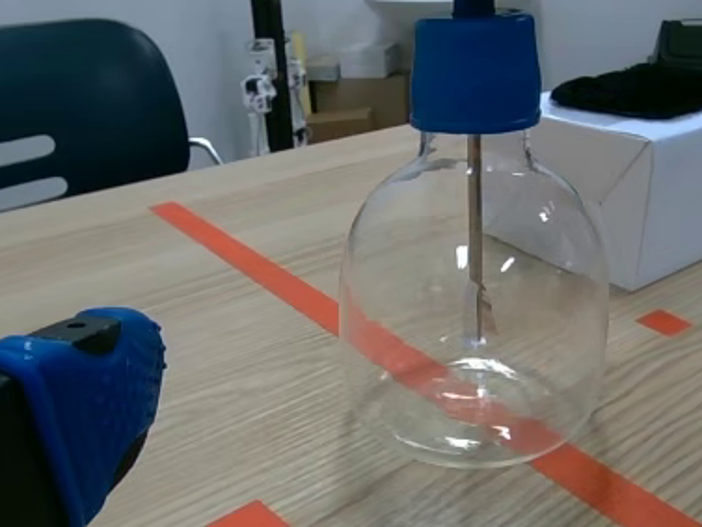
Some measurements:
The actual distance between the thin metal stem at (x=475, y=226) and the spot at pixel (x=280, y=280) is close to 8.1 inches.
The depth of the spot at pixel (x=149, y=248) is 18.0 inches.
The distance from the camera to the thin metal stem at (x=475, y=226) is 8.4 inches.
